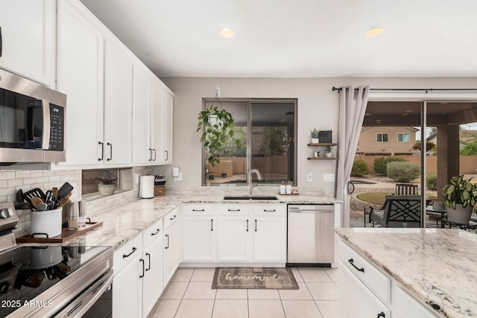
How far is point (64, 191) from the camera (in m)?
1.712
